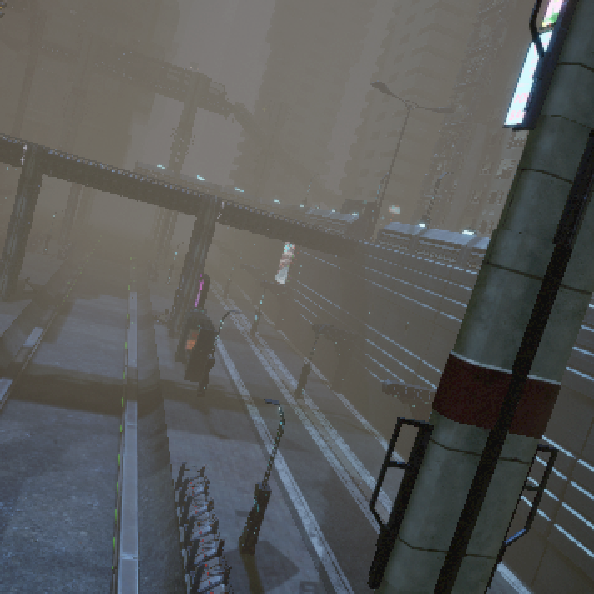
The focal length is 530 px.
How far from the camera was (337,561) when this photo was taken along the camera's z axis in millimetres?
20767

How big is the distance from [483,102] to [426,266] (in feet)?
107

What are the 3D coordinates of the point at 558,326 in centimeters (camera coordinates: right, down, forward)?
(473, 51, 1017)

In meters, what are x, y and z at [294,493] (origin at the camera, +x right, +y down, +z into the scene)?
(-0.21, 8.91, 24.82)

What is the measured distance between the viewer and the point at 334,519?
2367 centimetres

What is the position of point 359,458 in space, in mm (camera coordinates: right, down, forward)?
(3451, 9139, 31225)

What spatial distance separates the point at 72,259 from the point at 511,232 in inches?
2616

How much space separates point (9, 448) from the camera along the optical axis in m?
22.8

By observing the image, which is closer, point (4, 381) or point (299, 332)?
point (4, 381)

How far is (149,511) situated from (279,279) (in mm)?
43000

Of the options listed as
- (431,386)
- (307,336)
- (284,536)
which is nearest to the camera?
(284,536)

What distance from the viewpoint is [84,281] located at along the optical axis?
59.3m

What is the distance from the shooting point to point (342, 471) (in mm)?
28759

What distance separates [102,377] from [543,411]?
2903cm

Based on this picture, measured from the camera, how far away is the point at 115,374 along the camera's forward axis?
34.9 m

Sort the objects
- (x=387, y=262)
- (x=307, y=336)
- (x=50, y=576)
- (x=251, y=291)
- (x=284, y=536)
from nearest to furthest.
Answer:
(x=50, y=576), (x=284, y=536), (x=387, y=262), (x=307, y=336), (x=251, y=291)

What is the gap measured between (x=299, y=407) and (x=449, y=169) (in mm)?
35425

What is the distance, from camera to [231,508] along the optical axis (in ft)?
71.9

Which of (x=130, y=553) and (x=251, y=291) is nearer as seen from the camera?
(x=130, y=553)

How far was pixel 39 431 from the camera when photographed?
2497cm

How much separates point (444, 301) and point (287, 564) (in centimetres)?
1863

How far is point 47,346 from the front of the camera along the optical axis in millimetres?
36064

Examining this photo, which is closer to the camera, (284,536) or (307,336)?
(284,536)
